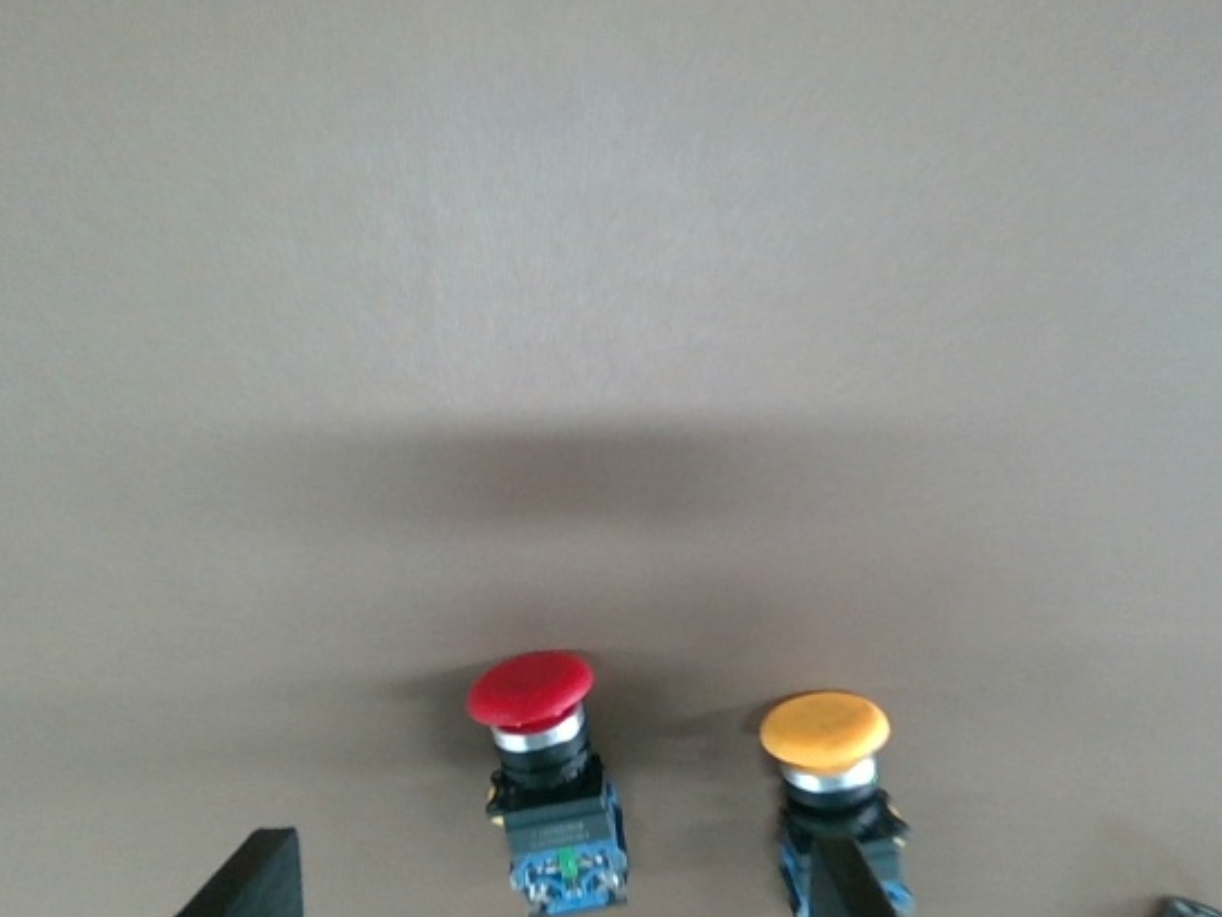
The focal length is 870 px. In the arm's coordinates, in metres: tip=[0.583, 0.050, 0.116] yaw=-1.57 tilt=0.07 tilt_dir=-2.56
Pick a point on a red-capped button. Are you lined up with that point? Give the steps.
Red-capped button: at (529, 693)
Where the gripper would land: (568, 678)
Offset right in the picture ~ -0.012 m
Offset up in the picture ~ -0.003 m
Picture right, in the arm's axes = (cos(yaw), sin(yaw)) = (cos(-1.57), sin(-1.57)) = (0.001, -1.000)
Picture up, in the arm's axes = (-sin(yaw), cos(yaw)) = (1.000, 0.001)
Move = offset right * picture right + offset up * picture up = -0.012 * (0.001, -1.000) + (-0.003) * (1.000, 0.001) = (-0.003, 0.012) m
Goal = tip + move = (0.583, 0.050) + (-0.003, 0.012) = (0.580, 0.062) m
Distance to move = sqrt((-0.003)**2 + 0.012**2) = 0.012 m
Lined up (within 0.02 m)? 0.012 < 0.02, so yes
